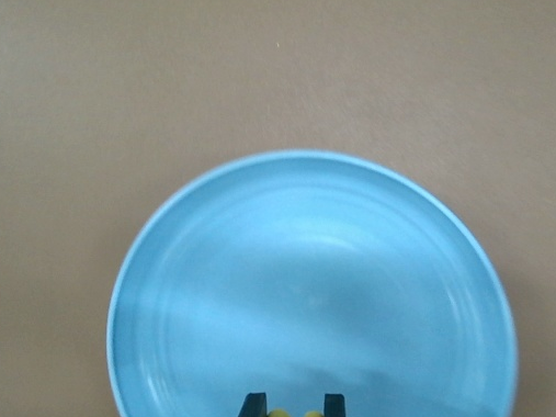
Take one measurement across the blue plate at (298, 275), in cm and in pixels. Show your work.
Actual span ≈ 18.8 cm
Opposite edges: (112, 302), (510, 316)
Span in the image = √((510 − 112)² + (316 − 302)²) = 398 px
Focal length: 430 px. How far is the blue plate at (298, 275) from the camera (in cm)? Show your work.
Distance = focal length × actual span ÷ span in the image = 430 × 18.8 ÷ 398 = 20.3 cm
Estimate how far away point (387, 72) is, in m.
0.208
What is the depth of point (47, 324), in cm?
24.3
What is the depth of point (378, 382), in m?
0.219
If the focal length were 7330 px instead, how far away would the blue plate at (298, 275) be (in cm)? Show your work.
Distance = focal length × actual span ÷ span in the image = 7330 × 18.8 ÷ 398 = 346.2 cm
